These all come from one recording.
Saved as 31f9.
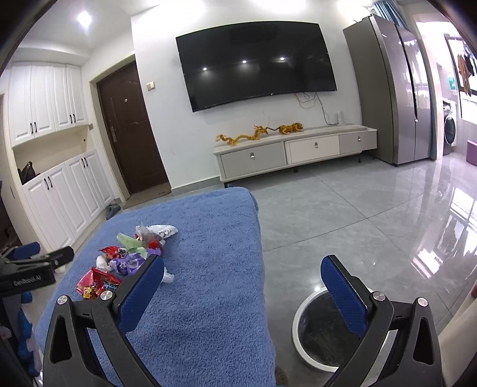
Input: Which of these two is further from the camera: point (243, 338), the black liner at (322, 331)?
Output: the black liner at (322, 331)
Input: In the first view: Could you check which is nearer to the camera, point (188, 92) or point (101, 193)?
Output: point (188, 92)
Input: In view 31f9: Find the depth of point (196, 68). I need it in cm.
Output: 135 cm
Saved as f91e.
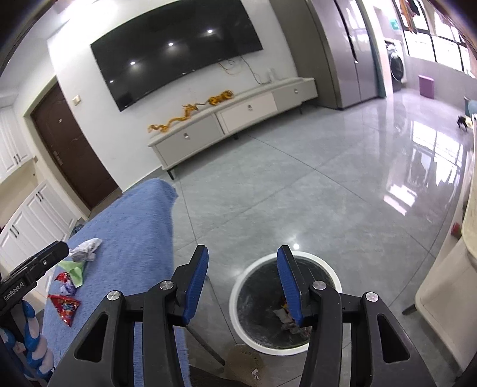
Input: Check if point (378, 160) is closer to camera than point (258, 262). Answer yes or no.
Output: no
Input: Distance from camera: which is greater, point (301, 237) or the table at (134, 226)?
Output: point (301, 237)
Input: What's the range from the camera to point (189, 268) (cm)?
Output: 9 cm
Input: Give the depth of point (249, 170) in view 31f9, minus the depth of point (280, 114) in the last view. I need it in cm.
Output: -25 cm
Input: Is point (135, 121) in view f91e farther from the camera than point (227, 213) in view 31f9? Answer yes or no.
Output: yes
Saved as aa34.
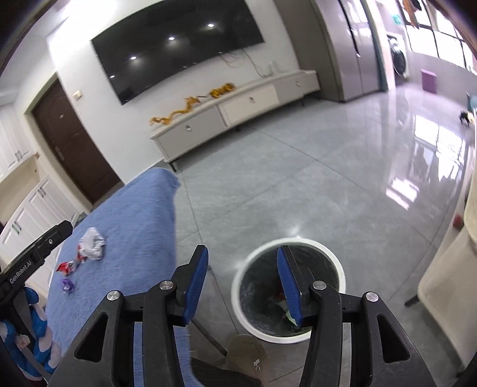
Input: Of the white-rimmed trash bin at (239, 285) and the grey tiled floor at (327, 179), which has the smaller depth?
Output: the white-rimmed trash bin
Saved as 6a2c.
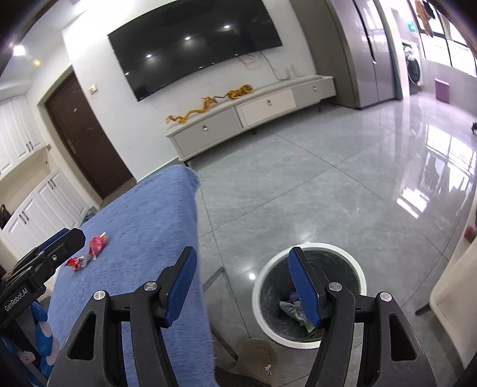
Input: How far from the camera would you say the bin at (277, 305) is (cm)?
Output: 43 cm
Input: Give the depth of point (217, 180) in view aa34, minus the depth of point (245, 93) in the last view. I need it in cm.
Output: -29 cm
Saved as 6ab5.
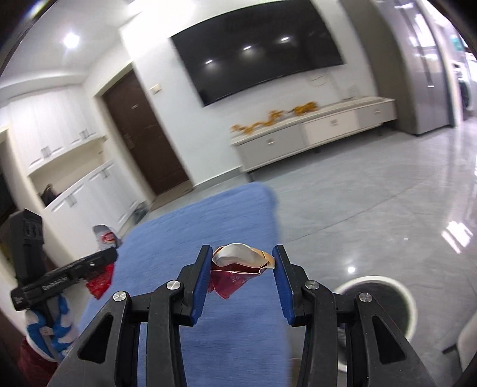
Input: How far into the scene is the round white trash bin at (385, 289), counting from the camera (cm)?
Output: 32 cm
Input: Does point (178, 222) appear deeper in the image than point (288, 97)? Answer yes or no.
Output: no
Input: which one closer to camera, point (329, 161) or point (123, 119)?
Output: point (329, 161)
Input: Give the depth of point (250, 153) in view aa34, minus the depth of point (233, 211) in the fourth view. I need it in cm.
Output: 32 cm
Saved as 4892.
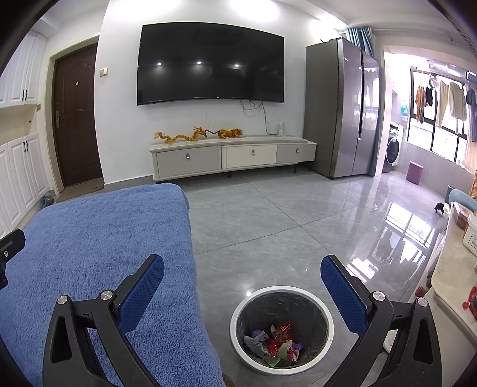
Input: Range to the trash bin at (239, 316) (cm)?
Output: 37 cm
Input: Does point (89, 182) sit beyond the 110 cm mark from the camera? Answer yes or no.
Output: yes
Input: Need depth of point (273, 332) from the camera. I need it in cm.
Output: 44 cm
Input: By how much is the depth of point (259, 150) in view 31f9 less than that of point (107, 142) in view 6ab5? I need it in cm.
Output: 51 cm
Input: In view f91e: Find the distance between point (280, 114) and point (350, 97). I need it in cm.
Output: 85 cm
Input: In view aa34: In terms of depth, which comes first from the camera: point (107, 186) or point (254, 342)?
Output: point (254, 342)
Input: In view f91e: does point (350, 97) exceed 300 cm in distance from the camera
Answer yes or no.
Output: no
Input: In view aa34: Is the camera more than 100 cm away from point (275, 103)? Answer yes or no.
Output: yes
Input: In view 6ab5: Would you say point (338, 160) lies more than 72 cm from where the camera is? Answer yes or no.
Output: yes
